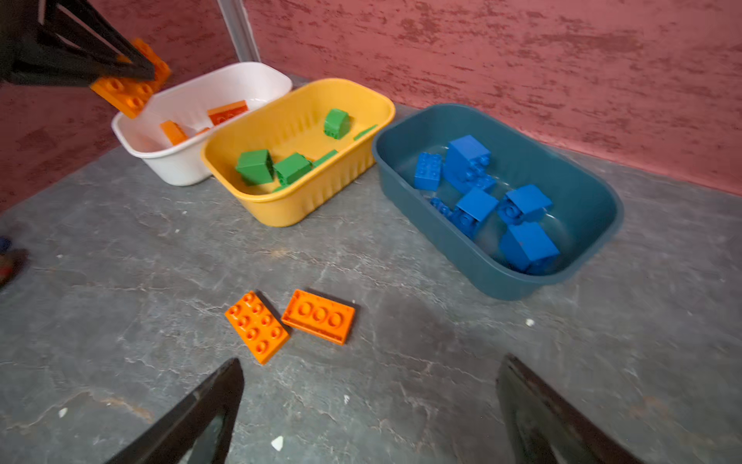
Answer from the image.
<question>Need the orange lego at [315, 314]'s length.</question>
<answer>Approx. 66 mm</answer>
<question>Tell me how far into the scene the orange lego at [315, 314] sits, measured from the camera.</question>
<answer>Approx. 255 mm</answer>
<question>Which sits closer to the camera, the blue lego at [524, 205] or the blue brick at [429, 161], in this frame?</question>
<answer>The blue lego</answer>
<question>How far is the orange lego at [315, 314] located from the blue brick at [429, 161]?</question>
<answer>Approx. 235 mm</answer>
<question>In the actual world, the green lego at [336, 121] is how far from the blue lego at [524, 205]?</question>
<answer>Approx. 289 mm</answer>
